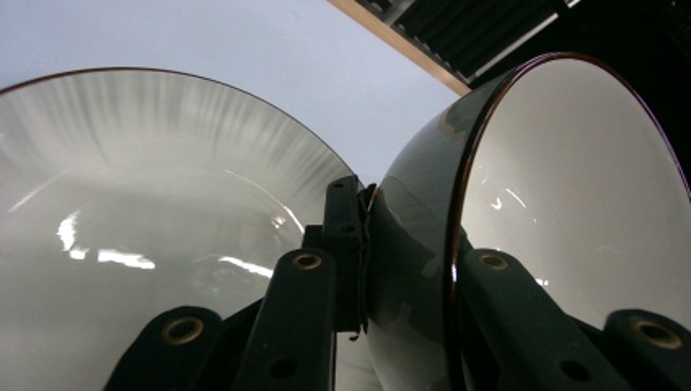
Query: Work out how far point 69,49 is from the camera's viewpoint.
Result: approx. 15cm
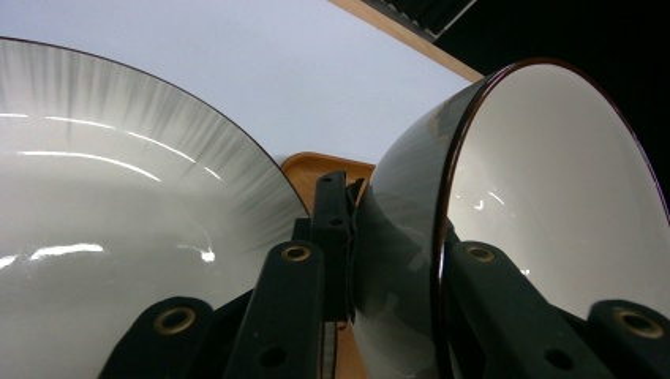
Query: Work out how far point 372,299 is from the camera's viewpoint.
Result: approx. 8cm
